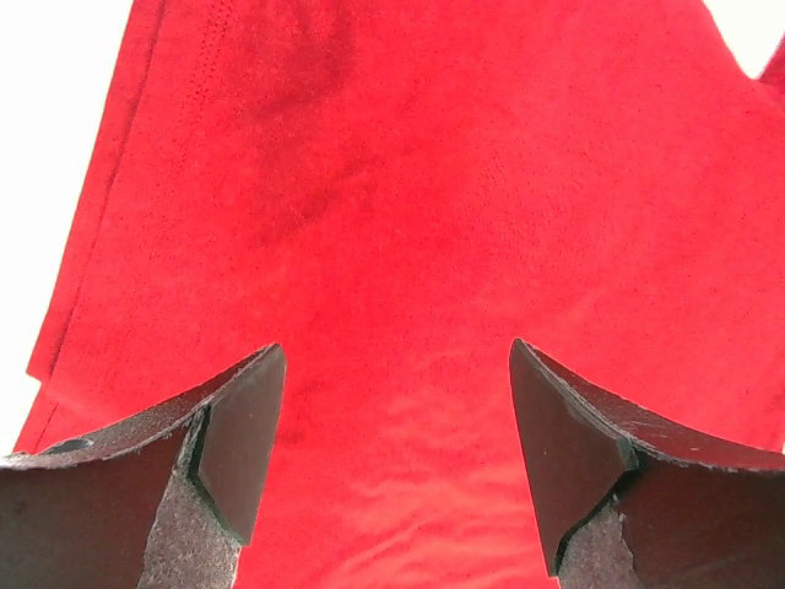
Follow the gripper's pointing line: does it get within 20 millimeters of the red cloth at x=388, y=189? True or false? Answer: false
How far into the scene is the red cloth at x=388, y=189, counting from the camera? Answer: 264 millimeters
